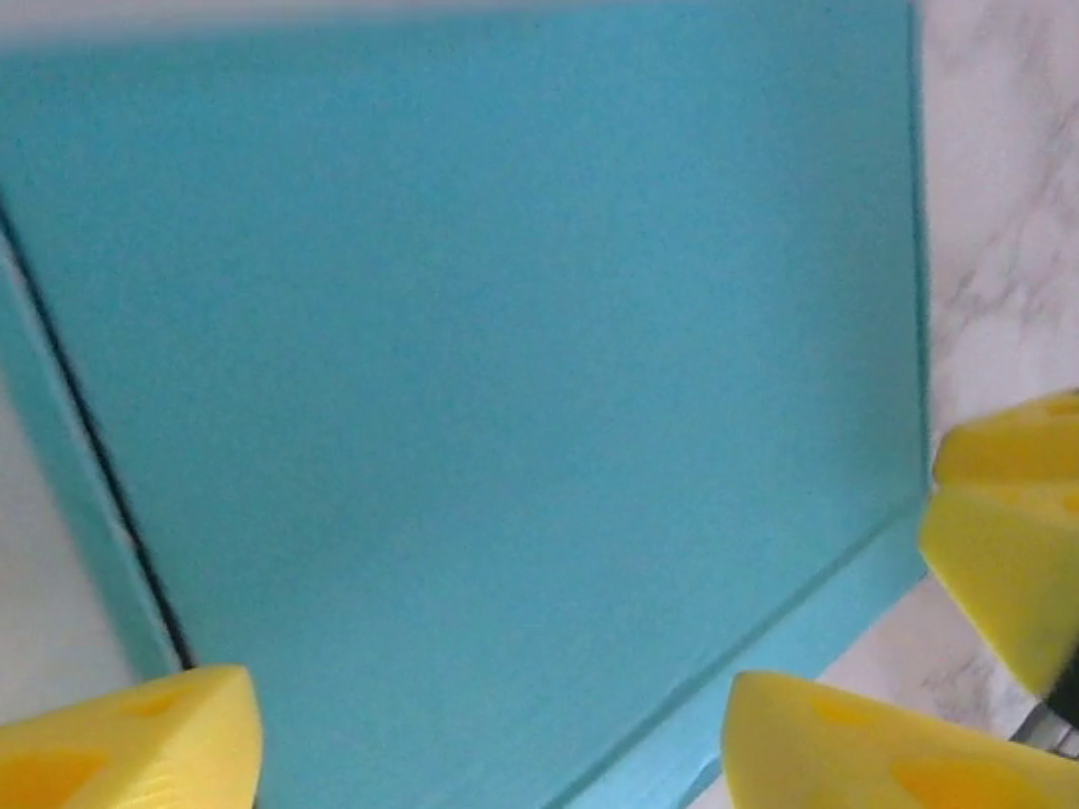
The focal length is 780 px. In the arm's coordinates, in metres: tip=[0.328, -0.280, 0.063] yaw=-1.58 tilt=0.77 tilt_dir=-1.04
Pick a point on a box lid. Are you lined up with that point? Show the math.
Box lid: at (447, 431)
Where the gripper would land if lowered straight down: (329, 618)
Offset right in the image: about 0.025 m
Offset up in the image: about 0.029 m
Image right, in the arm's axes = (cos(yaw), sin(yaw)) = (cos(-1.58), sin(-1.58)) = (-0.009, -1.000)
Image up, in the arm's axes = (-sin(yaw), cos(yaw)) = (1.000, -0.009)
Move = offset right * image right + offset up * image up = 0.025 * (-0.009, -1.000) + 0.029 * (1.000, -0.009) = (0.029, -0.025) m
New position = tip + move = (0.328, -0.280) + (0.029, -0.025) = (0.357, -0.305) m
Distance to move = sqrt(0.029^2 + (-0.025)^2) = 0.038 m
Lined up (within 0.02 m)? 0.038 >= 0.02, so no
